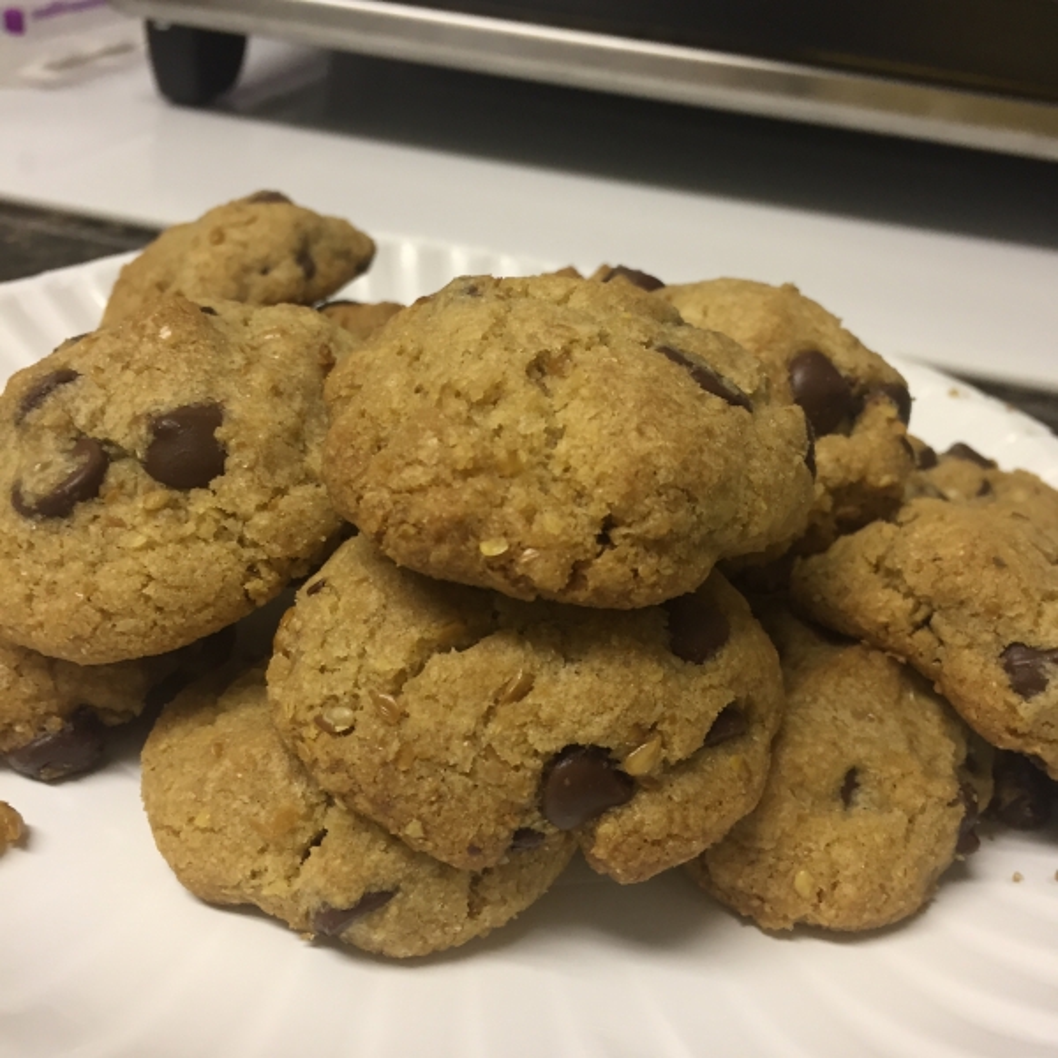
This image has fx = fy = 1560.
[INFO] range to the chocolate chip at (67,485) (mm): 168
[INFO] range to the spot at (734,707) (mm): 166
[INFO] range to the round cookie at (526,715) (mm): 157
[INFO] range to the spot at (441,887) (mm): 165
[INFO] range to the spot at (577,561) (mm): 151
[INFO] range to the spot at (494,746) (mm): 157
